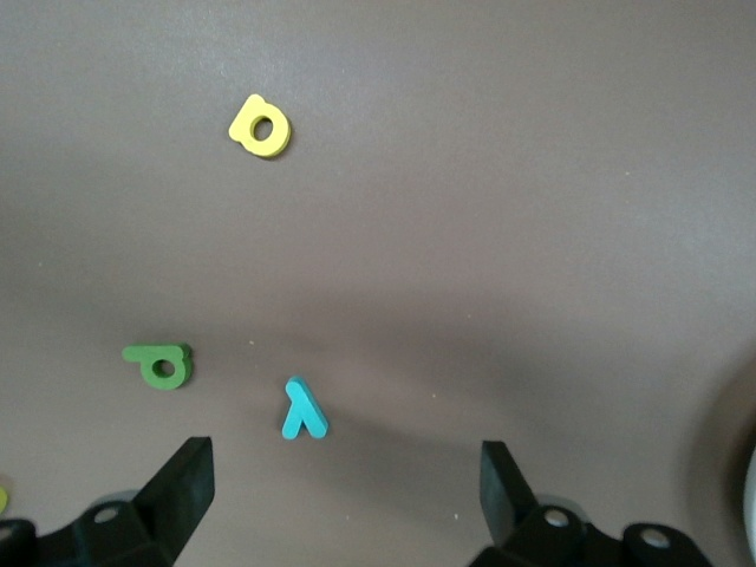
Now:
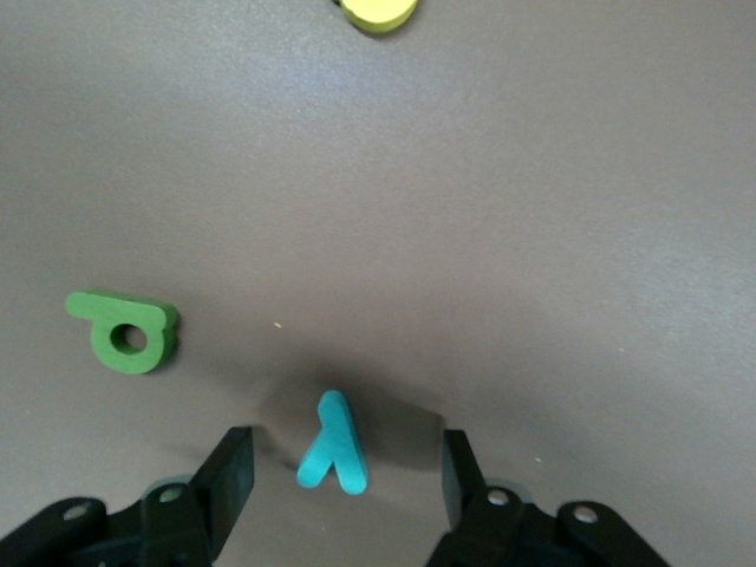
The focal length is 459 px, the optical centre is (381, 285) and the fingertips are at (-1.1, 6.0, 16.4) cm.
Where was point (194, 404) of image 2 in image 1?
[212, 401]
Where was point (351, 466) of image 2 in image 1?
[314, 420]
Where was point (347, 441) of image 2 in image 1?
[308, 406]
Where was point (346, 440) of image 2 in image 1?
[308, 405]
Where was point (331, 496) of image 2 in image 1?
[307, 442]
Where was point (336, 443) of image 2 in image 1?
[302, 409]
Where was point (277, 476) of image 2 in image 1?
[271, 437]
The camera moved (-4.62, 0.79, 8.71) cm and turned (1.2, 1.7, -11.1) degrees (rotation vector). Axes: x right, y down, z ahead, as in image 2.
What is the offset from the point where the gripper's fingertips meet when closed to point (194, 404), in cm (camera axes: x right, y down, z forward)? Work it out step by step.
In image 1: (212, 401)
Lens distortion: small
Without the rotation = (212, 401) rotated by (-1.2, -1.7, 11.1) degrees = (175, 376)
Shift in y = 376 - 404 = -28 px
Pixels from centre = 376 - 285 = 91 px
Depth = (focal length * move down - pixels from centre * move ahead) / shift = (459 * 0.79 - 91 * 8.71) / (-28) = (362.61 - 792.61) / (-28) = -430 / (-28) = 15.4 cm
Right of the camera = (x - centre x) * depth / focal length = (194 - 381) * 15.4 / 459 = -6.3 cm
Down from the camera = (y - centre y) * depth / focal length = (404 - 285) * 15.4 / 459 = 4.0 cm
From the fingertips = (right, down, depth) - fingertips = (-6.3, 4.0, 15.4) - (-1.1, 6.0, 16.4) = (-5.2, -2.0, -1.0) cm
Between the fingers? no
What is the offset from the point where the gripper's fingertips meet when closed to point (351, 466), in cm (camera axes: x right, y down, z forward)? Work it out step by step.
In image 1: (314, 420)
Lens distortion: small
Without the rotation = (314, 420) rotated by (-1.2, -1.7, 11.1) degrees = (274, 414)
Shift in x = 274 - 351 = -77 px
Pixels from centre = 274 - 381 = -107 px
Depth = (focal length * move right - pixels from centre * move ahead) / shift = (459 * (-4.62) - (-107) * 8.71) / (-77) = (-2120.58 - (-931.97)) / (-77) = -1188.61 / (-77) = 15.4 cm
Right of the camera = (x - centre x) * depth / focal length = (351 - 381) * 15.4 / 459 = -1.0 cm
Down from the camera = (y - centre y) * depth / focal length = (466 - 285) * 15.4 / 459 = 6.1 cm
From the fingertips = (right, down, depth) - fingertips = (-1.0, 6.1, 15.4) - (-1.1, 6.0, 16.4) = (0.1, 0.1, -1.0) cm
Between the fingers? yes
